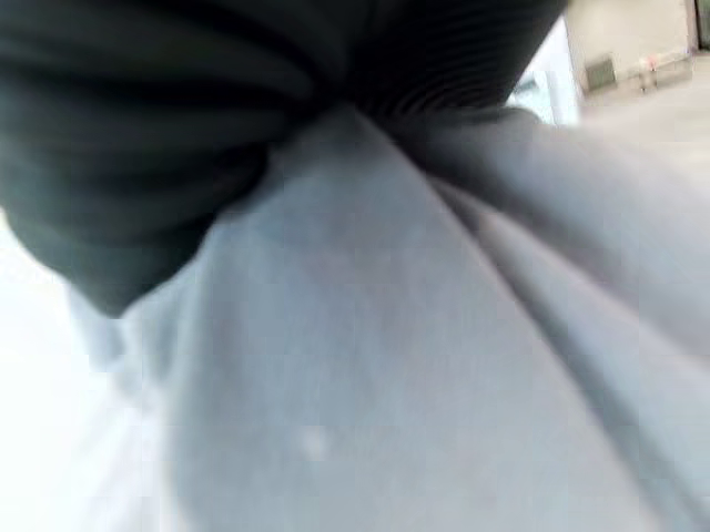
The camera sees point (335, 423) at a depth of 65 mm.
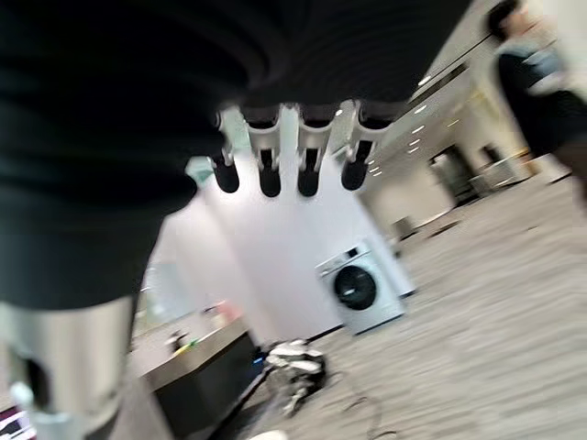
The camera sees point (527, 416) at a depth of 875 mm.
